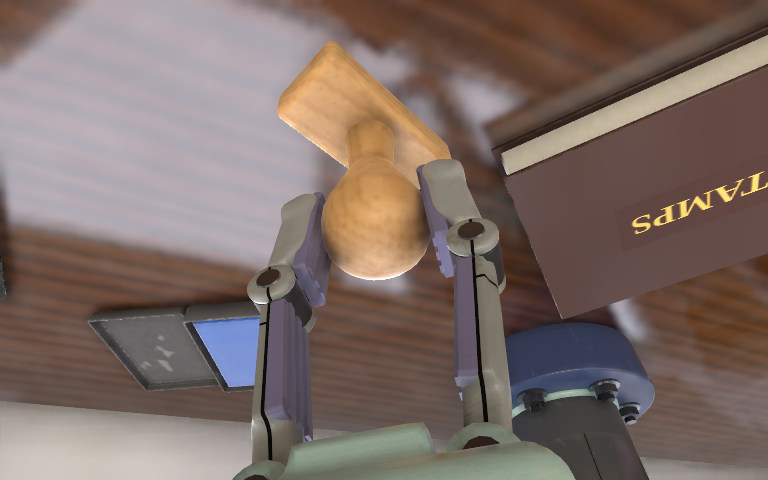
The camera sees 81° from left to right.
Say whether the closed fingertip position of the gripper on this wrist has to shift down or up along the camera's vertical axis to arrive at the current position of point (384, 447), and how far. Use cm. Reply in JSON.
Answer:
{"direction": "down", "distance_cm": 3.2}

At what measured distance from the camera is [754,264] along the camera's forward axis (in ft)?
1.161

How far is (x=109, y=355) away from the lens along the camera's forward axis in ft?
1.253

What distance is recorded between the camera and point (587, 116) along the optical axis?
0.245 meters

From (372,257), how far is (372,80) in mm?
69

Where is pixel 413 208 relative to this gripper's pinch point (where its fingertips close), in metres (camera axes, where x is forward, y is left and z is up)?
(-0.010, -0.010, 0.005)

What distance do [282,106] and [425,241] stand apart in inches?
2.75

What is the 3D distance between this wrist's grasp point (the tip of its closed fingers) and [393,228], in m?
0.014

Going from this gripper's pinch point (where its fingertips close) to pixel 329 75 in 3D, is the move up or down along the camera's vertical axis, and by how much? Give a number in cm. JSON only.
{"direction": "up", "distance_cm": 4.9}

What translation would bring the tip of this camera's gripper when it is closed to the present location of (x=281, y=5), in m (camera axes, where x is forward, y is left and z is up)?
(0.072, 0.043, 0.101)

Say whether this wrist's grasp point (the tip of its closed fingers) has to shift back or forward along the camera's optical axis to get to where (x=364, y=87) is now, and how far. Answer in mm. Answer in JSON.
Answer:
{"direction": "forward", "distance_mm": 19}

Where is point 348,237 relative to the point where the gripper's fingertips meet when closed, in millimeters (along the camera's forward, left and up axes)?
(-12, 7, -3)

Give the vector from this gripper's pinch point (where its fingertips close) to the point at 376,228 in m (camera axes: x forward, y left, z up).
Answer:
(-0.014, 0.000, -0.001)

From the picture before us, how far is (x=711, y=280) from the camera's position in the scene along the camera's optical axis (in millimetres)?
365

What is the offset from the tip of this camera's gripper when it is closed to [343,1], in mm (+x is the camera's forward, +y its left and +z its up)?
(72, 16, 103)

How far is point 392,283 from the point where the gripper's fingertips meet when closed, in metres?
0.214

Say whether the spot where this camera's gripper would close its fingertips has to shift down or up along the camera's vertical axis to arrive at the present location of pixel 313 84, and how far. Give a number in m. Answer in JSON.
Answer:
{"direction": "up", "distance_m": 0.047}

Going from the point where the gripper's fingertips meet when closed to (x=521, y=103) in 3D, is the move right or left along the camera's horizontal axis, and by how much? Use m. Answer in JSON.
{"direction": "right", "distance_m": 0.076}

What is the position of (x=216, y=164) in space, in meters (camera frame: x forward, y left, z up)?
(0.257, 0.095, 0.043)
